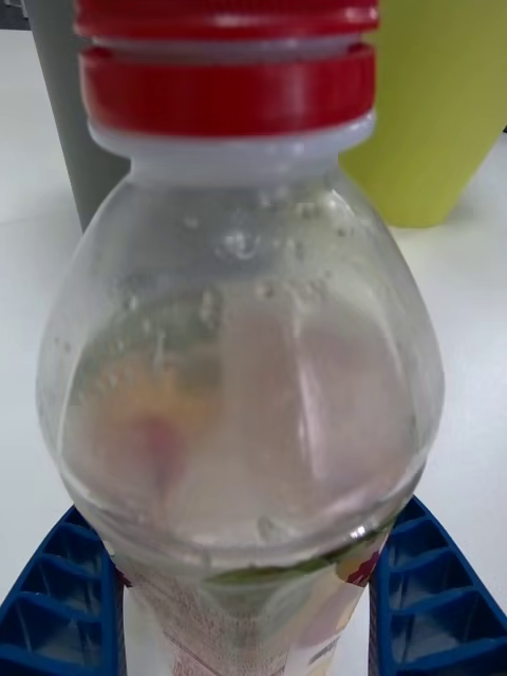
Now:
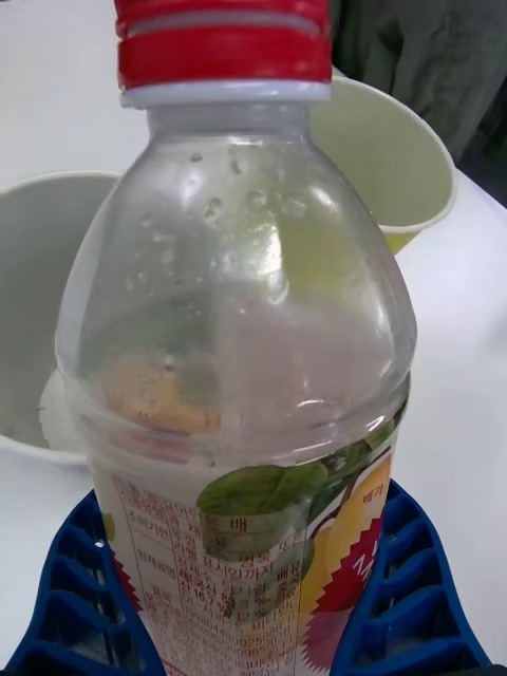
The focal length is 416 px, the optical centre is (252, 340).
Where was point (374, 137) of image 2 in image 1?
out of view
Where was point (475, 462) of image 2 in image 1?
out of view
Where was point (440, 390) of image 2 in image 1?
out of view
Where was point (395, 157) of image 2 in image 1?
out of view
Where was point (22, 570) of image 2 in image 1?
[30, 369]
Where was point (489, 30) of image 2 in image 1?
out of view
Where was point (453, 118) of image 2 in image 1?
out of view
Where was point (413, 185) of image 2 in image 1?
out of view
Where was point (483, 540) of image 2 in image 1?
out of view
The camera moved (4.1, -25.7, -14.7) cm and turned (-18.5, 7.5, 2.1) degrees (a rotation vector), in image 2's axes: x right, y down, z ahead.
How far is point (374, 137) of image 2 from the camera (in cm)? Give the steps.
Match in image 1: out of view, so can't triangulate
Depth by eye ~ 44.7 cm
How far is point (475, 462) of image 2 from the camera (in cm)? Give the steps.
Match in image 1: out of view, so can't triangulate
Depth by eye ~ 51.1 cm
